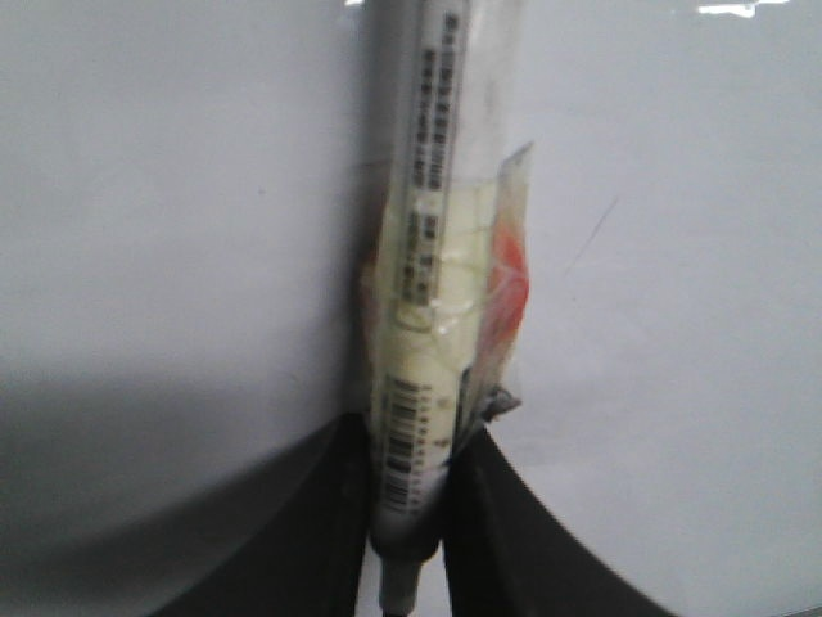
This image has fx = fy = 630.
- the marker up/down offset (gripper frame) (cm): up: 4.2
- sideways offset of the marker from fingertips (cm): right: 0.3
